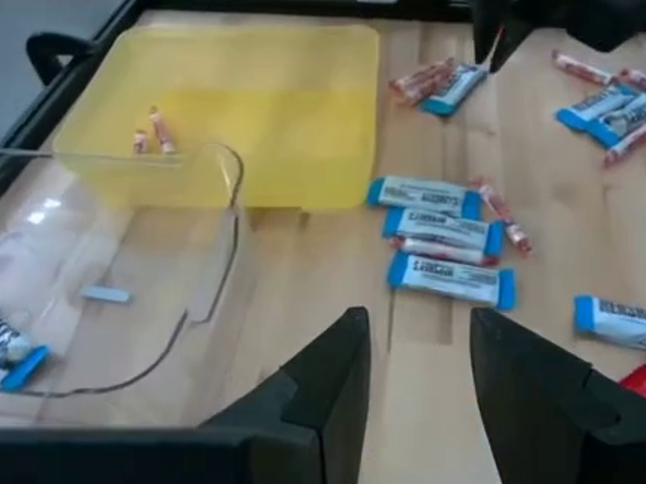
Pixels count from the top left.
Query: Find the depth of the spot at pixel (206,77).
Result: 53.7 cm
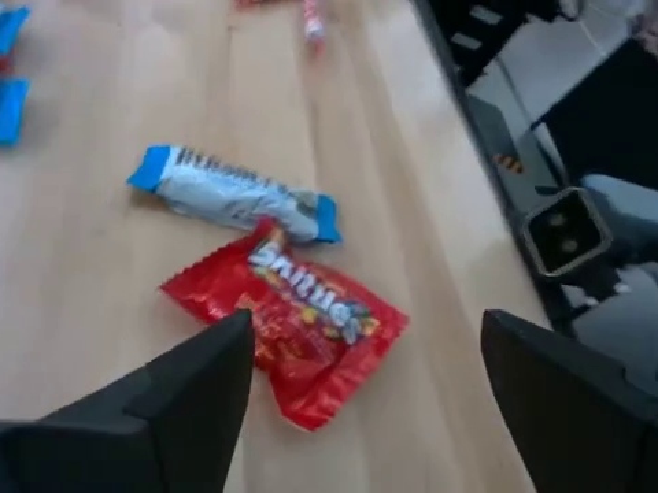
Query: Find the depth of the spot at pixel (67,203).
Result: 17.1 cm
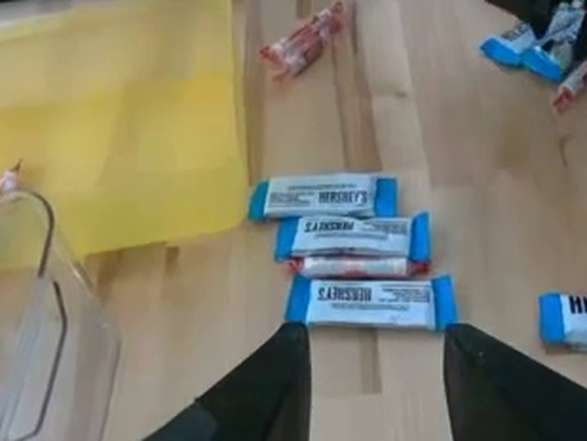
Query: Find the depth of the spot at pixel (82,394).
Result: 35.1 cm
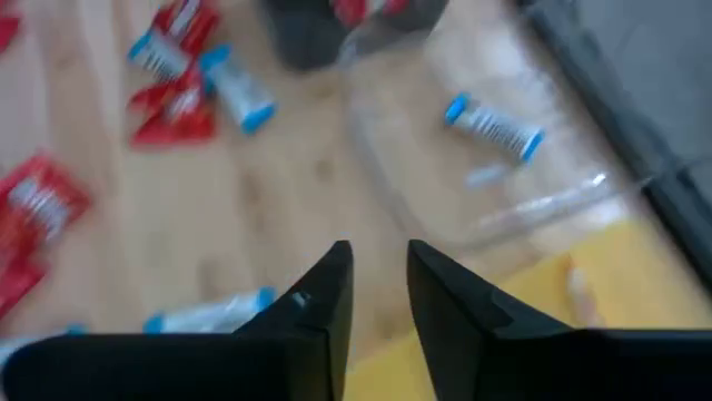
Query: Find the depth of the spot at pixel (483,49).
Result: 39.3 cm
